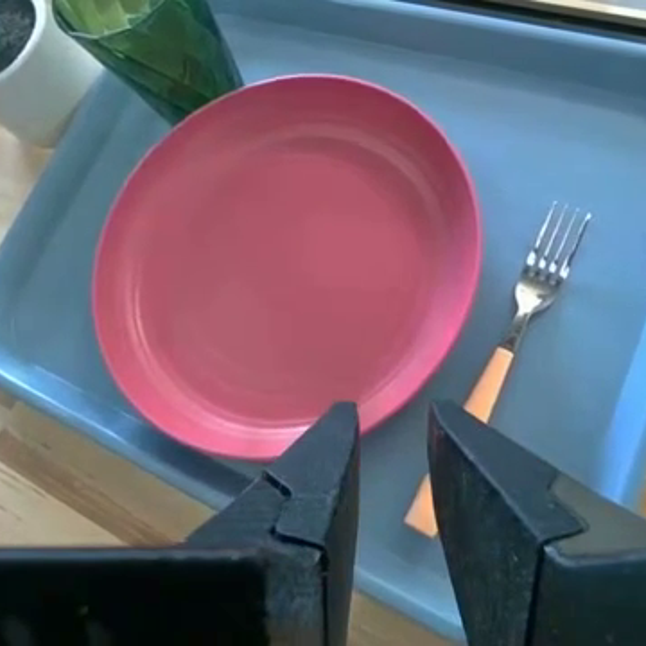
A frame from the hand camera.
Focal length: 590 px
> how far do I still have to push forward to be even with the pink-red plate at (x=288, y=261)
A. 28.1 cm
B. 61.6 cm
A. 28.1 cm
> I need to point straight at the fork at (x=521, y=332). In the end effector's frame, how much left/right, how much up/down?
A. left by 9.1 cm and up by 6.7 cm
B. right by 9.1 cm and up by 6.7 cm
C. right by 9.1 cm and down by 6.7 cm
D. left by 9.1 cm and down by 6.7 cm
C. right by 9.1 cm and down by 6.7 cm
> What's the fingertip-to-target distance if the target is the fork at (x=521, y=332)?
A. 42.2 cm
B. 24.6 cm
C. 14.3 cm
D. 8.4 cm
B. 24.6 cm
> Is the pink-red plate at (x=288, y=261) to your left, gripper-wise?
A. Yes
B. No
A. Yes
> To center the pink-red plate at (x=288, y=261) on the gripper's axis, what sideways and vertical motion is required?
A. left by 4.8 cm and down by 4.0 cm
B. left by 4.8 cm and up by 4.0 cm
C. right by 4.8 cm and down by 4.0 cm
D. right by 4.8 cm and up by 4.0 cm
A. left by 4.8 cm and down by 4.0 cm
